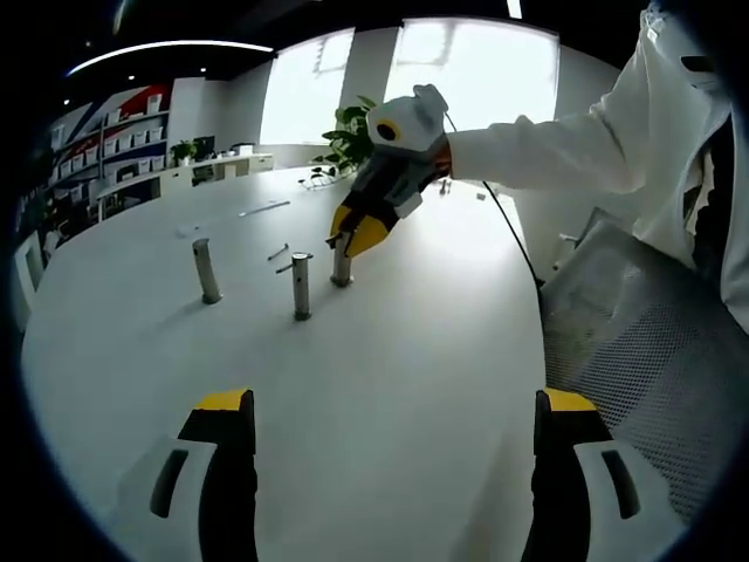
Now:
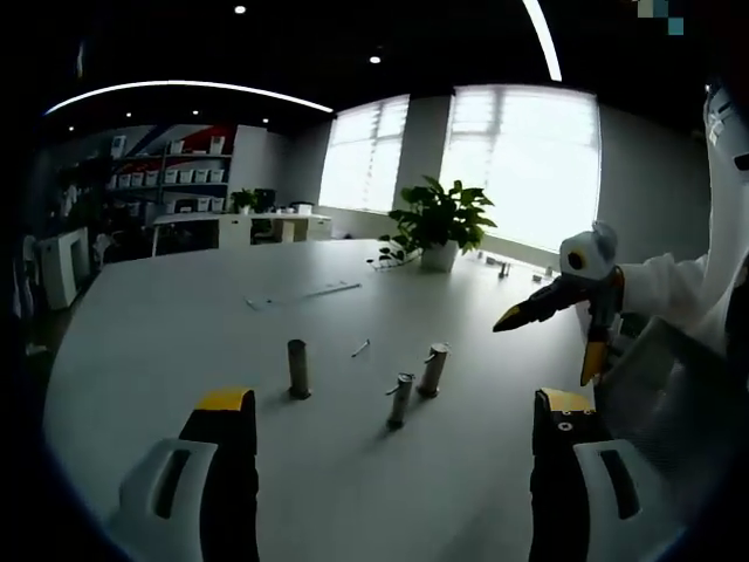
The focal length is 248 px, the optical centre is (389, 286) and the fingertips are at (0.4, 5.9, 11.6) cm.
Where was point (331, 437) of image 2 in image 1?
[237, 333]
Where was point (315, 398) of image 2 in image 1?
[225, 300]
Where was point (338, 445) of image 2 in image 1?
[243, 339]
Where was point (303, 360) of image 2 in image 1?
[207, 258]
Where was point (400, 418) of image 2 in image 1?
[306, 306]
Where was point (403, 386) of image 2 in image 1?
[296, 264]
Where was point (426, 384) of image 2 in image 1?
[338, 274]
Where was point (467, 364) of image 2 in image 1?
[387, 258]
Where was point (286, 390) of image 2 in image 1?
[199, 299]
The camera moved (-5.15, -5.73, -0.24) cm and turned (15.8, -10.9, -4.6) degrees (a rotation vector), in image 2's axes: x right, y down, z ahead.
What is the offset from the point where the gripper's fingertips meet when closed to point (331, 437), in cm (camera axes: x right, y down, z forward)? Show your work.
Match in image 1: (237, 333)
Lens distortion: too large to triangulate
Depth ≈ 19.7 cm
Right of the camera ≈ -5.4 cm
Down from the camera ≈ 14.1 cm
Offset = (right, down, depth) - fingertips = (-5.4, 14.1, 19.7) - (0.4, 5.9, 11.6) = (-5.8, 8.2, 8.1) cm
Would closing now pinch that exact spot? no
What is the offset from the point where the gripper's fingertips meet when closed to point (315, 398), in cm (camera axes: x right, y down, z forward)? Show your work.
Match in image 1: (225, 300)
Lens distortion: too large to triangulate
Depth ≈ 24.3 cm
Right of the camera ≈ -8.1 cm
Down from the camera ≈ 12.3 cm
Offset = (right, down, depth) - fingertips = (-8.1, 12.3, 24.3) - (0.4, 5.9, 11.6) = (-8.5, 6.4, 12.7) cm
Would closing now pinch that exact spot? no
